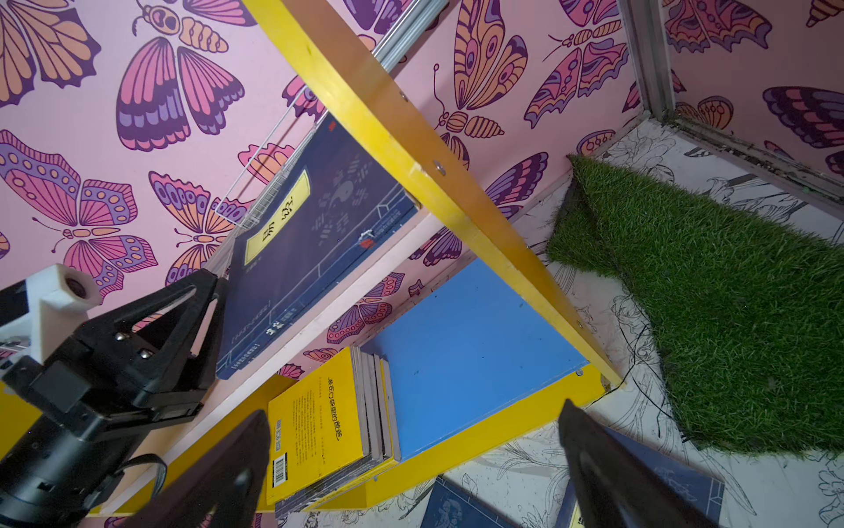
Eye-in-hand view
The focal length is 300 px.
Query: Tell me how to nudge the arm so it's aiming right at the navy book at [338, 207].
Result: Left: 0.049 m / up: 0.032 m.
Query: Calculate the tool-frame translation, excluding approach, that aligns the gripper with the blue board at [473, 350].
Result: Right: 0.078 m / down: 0.201 m.
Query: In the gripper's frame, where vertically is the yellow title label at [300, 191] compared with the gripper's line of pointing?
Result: Up: 0.028 m.
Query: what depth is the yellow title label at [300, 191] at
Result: 0.232 m.
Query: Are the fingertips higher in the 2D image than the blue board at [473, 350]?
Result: No.
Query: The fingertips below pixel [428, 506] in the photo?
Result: No.
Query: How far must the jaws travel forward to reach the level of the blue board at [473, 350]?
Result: 0.252 m.
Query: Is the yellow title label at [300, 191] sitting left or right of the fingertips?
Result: Left.
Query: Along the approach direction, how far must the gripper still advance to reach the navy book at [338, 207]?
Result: 0.115 m.
